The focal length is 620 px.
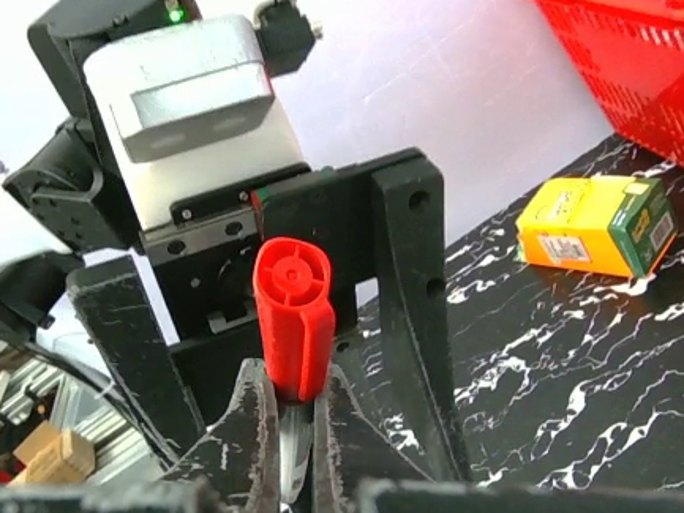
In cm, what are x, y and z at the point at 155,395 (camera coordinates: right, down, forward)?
(-6.0, 4.5, 19.3)

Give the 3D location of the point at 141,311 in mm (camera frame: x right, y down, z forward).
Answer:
(-62, 17, 186)

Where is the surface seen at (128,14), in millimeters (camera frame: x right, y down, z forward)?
(-72, -81, 209)

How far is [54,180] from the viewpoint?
30.0cm

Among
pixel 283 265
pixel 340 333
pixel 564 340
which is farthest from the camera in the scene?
pixel 564 340

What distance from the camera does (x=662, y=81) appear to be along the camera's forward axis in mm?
571

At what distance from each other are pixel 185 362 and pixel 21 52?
0.597 metres

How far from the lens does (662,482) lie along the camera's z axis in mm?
461

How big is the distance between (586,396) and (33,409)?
3.877 feet

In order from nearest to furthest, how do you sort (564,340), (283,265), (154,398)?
(283,265)
(154,398)
(564,340)

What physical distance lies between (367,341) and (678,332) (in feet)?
1.153

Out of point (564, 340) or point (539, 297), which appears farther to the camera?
point (539, 297)

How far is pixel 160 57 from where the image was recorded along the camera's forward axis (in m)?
0.161

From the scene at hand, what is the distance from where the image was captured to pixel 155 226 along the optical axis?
0.203 metres

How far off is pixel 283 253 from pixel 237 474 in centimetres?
4.1

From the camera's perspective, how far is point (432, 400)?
0.210 m

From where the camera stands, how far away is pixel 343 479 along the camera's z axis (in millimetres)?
80

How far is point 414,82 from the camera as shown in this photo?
29.93 inches

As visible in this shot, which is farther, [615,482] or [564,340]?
[564,340]

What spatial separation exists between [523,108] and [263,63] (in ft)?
2.268

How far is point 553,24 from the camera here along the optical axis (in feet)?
2.270

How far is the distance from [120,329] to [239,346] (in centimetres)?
4.6

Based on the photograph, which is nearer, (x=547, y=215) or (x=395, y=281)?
(x=395, y=281)
